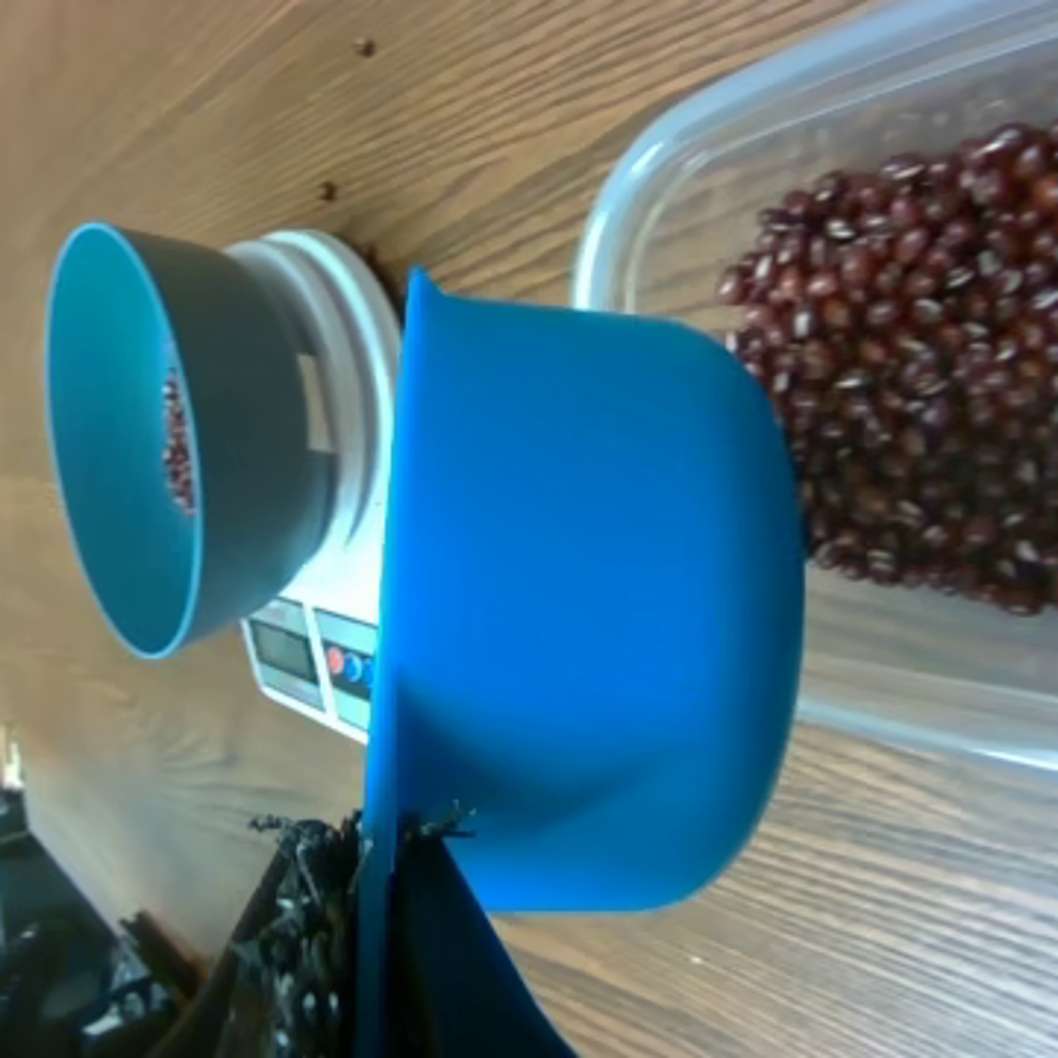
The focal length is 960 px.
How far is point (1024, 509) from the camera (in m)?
0.175
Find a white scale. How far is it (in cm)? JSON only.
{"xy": [310, 636], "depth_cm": 43.5}
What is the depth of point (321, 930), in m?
0.069
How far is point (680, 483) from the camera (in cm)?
11.1
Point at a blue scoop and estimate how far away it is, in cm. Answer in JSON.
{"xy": [589, 650], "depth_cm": 10.4}
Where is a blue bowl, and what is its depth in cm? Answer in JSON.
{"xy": [166, 310], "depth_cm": 30.1}
